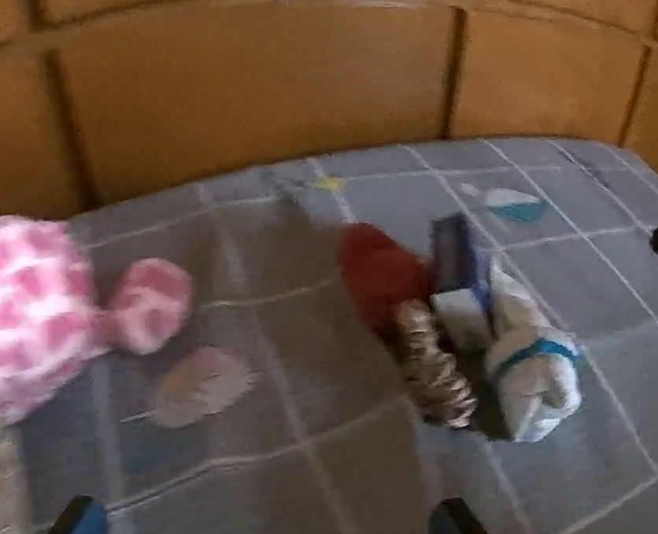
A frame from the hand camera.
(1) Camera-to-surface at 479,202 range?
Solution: ~422 millimeters.
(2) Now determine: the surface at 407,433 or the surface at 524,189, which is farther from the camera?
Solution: The surface at 524,189.
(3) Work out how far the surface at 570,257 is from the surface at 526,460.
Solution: ~207 millimeters.
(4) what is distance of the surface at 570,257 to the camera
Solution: ~377 millimeters.
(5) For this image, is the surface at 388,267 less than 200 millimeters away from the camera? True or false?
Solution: False.
